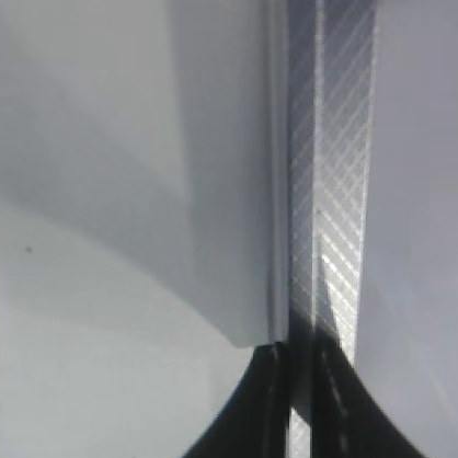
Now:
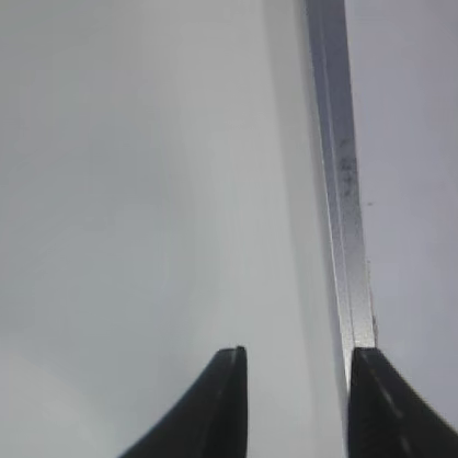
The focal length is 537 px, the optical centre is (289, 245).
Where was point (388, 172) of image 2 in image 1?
[399, 303]
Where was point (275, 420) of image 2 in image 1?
out of view
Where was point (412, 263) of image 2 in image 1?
[410, 413]
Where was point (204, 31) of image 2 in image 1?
[58, 54]
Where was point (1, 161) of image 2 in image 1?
out of view
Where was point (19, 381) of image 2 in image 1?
out of view
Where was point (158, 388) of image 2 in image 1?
out of view
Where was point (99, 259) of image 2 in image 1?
out of view
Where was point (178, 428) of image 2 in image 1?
on the gripper
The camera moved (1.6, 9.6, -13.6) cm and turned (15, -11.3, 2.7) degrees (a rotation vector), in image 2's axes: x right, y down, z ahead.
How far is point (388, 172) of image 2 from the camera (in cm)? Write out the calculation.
Same point in image 1: (399, 303)
Lens distortion: small
With the camera's turn undone = (399, 303) rotated by (-15, 11.3, -2.7) degrees = (535, 454)
Disparity in y = 454 - 172 = 282 px
Pixels from centre = 454 - 245 = 209 px
Depth = (focal length * move down - pixels from centre * move ahead) / disparity = (537 * 9.6 - 209 * (-13.6)) / 282 = (5155.2 - (-2842.4)) / 282 = 7997.6 / 282 = 28.4 cm
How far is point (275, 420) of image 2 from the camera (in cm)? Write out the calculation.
Same point in image 1: out of view, so can't triangulate
Depth by eye ~ 31.9 cm
